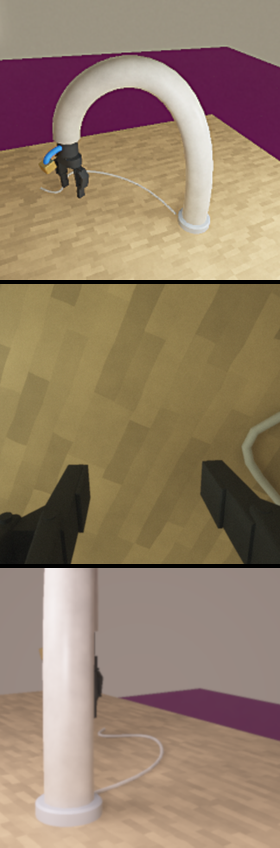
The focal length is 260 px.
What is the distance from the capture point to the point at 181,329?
0.523 ft

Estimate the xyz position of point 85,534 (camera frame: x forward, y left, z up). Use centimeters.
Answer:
(20.7, 4.4, -8.8)

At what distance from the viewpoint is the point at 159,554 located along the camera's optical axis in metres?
0.215

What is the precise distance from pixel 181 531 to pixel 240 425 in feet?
0.312

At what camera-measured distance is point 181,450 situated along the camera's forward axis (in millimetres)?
186

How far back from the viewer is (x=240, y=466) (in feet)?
0.628

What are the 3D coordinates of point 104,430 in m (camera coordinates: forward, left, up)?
(0.179, 0.025, -0.004)

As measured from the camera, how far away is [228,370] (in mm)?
169

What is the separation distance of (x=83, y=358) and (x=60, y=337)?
0.019 m

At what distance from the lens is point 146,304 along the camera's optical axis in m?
0.154

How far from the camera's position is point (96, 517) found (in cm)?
20.2

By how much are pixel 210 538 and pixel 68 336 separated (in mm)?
185

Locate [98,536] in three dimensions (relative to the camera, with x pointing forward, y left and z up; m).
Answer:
(0.208, 0.034, -0.090)

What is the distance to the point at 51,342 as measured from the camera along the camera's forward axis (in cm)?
15.9

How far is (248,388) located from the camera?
173mm
